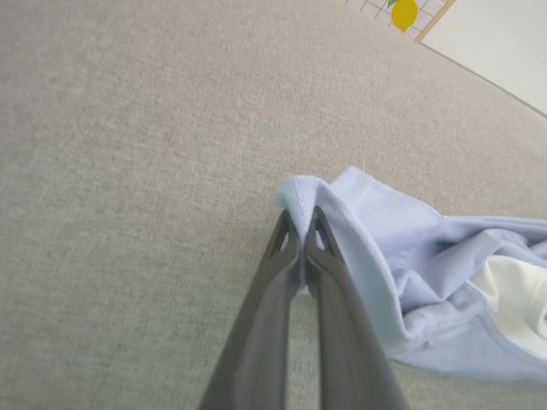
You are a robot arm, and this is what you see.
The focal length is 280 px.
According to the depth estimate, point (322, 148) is 8.3 in from the camera.
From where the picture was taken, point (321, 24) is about 11.1 in away.
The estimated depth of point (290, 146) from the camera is 8.0 in.
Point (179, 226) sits 6.2 in from the camera.
